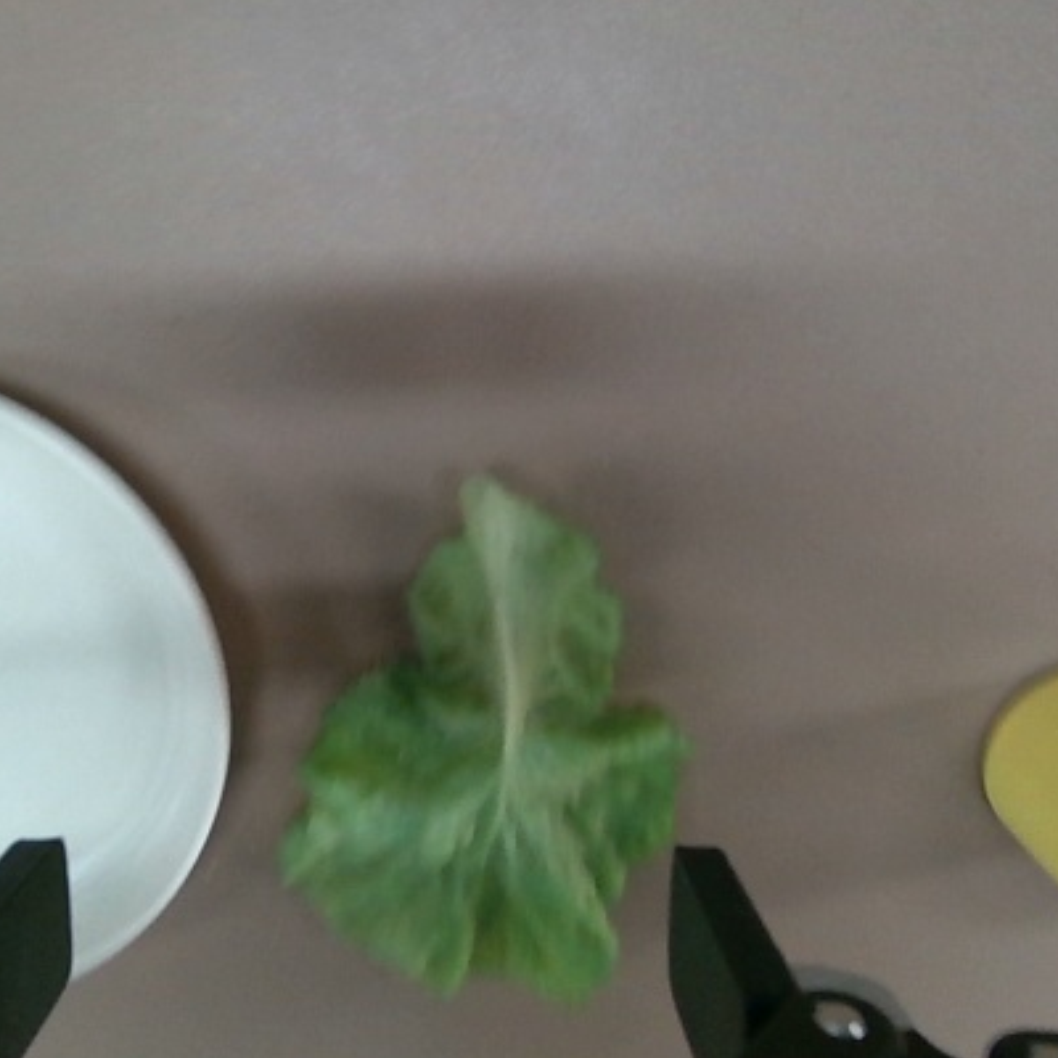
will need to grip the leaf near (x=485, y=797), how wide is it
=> 104 millimeters
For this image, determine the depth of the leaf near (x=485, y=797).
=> 302 millimeters
